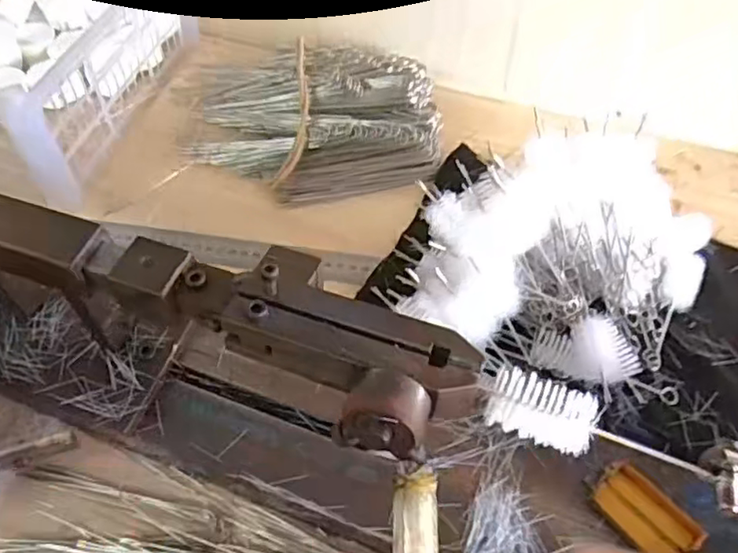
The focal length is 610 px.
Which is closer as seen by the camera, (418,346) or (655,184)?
(418,346)

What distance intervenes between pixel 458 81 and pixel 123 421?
1.400 feet

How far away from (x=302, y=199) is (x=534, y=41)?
24.8 centimetres

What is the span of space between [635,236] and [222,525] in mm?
338

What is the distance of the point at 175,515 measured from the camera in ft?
1.21

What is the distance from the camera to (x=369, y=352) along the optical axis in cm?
25.9

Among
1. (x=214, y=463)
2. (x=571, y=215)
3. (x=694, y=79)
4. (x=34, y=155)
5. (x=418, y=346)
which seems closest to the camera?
(x=418, y=346)

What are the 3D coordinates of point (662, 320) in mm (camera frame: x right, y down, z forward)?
(206, 31, 447)

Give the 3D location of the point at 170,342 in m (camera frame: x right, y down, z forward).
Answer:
(-0.126, 0.041, 0.377)

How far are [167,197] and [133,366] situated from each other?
0.635 ft

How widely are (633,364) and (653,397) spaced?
2.5cm

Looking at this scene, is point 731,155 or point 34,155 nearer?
point 34,155

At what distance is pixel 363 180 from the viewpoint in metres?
0.53

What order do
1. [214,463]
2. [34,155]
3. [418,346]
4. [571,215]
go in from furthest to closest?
[34,155] > [571,215] > [214,463] > [418,346]

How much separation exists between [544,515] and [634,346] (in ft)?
0.49

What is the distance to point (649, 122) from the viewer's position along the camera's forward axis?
1.878ft

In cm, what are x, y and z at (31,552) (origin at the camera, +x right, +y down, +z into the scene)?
(-20.2, 16.5, 35.2)

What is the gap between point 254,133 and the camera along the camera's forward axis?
21.57 inches

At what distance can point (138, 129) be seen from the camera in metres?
0.57

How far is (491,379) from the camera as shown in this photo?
40.4cm

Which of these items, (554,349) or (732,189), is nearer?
(554,349)

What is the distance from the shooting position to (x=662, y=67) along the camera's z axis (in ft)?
1.76

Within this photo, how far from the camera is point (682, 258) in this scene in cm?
46.9
